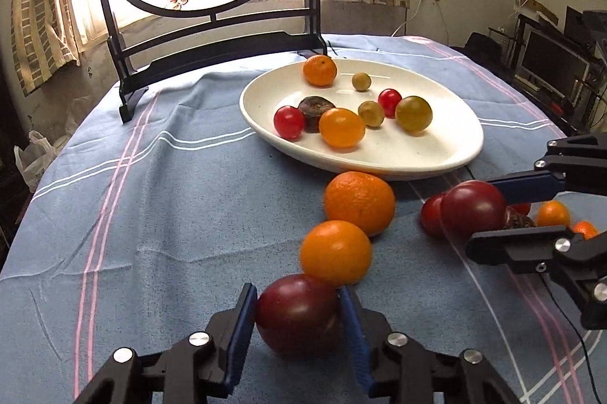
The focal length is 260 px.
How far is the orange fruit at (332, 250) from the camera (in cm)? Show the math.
Physical size ≈ 3.6 cm
Opposite edges: (305, 238), (369, 266)
Size in pixels = √((369 − 305)² + (266 − 238)²) = 70 px
Depth = focal length × physical size ÷ size in pixels = 260 × 3.6 ÷ 70 = 13.4 cm
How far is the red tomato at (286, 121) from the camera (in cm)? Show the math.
Physical size ≈ 2.7 cm
Opposite edges: (273, 117), (303, 128)
Size in pixels = √((303 − 273)² + (128 − 117)²) = 32 px
Depth = focal length × physical size ÷ size in pixels = 260 × 2.7 ÷ 32 = 21.9 cm
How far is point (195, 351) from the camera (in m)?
0.07
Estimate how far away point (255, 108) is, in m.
0.24
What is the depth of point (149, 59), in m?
0.80
